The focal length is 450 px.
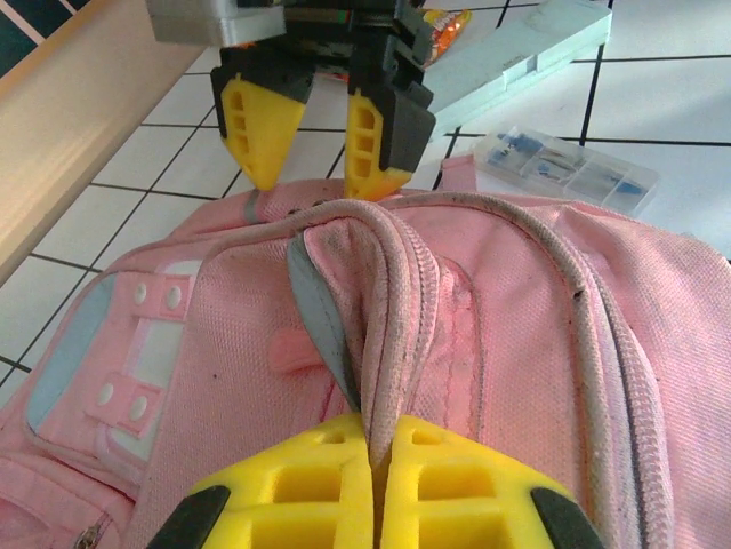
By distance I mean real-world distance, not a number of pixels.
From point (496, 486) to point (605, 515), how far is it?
3.8 centimetres

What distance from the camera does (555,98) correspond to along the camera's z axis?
1.242 ft

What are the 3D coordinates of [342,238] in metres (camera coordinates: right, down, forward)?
(-0.005, -0.010, 0.114)

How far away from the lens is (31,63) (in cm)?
47.6

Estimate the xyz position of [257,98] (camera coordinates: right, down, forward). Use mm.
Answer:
(-58, -98, 247)

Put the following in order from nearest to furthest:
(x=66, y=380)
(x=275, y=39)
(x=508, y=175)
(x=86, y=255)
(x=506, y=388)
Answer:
(x=506, y=388)
(x=275, y=39)
(x=66, y=380)
(x=508, y=175)
(x=86, y=255)

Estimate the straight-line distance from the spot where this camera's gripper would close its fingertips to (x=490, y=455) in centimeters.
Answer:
2.8

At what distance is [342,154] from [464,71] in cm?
12.9

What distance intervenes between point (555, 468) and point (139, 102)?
648 millimetres

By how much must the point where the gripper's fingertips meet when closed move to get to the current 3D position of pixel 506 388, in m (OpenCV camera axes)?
(0.033, -0.008, 0.013)

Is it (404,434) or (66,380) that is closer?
(404,434)

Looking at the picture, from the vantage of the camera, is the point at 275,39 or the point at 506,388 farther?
the point at 275,39

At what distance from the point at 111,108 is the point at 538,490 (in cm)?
64.0

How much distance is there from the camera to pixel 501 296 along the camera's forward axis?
12.0cm

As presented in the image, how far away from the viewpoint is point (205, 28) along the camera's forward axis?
0.535ft

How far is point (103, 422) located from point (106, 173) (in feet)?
1.19

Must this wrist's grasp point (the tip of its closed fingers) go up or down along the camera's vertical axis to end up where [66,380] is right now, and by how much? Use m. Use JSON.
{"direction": "down", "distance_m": 0.032}

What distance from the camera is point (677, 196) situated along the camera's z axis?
0.971 ft

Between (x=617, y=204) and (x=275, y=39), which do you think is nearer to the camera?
(x=275, y=39)

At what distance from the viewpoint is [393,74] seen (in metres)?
0.21

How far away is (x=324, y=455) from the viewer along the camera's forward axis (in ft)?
0.24

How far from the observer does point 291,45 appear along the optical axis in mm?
233

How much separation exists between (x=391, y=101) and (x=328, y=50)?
0.05m

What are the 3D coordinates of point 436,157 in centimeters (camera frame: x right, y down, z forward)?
(6.2, -10.1, 38.0)

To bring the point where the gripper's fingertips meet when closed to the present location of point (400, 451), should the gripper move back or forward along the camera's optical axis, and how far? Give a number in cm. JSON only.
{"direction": "back", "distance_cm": 1.8}

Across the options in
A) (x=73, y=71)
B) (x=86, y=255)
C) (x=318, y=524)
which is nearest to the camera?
(x=318, y=524)

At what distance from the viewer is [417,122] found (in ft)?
0.75
